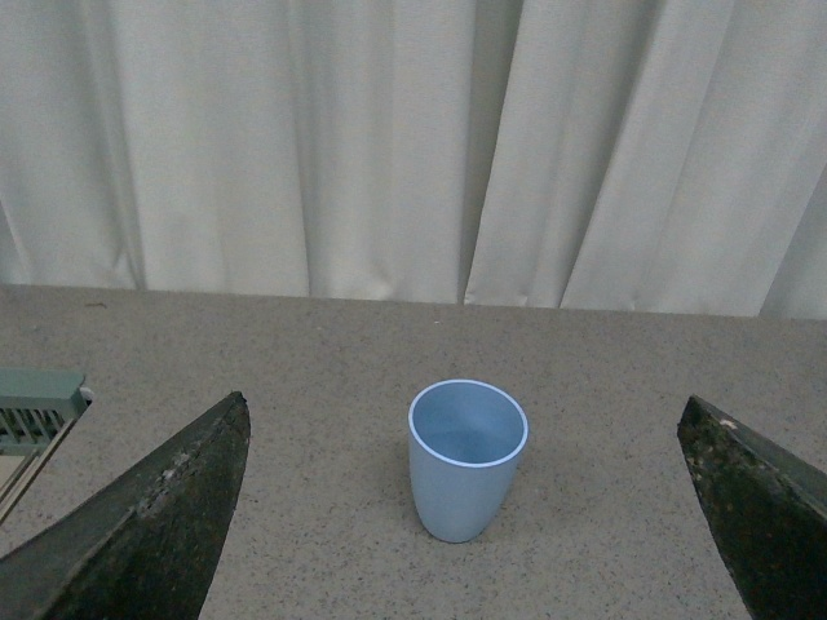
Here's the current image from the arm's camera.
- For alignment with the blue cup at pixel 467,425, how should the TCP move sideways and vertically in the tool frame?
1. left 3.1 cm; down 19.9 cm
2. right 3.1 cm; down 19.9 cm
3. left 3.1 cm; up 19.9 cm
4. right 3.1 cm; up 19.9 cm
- 2
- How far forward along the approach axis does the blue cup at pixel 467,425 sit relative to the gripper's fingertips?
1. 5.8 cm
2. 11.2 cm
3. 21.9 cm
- 3
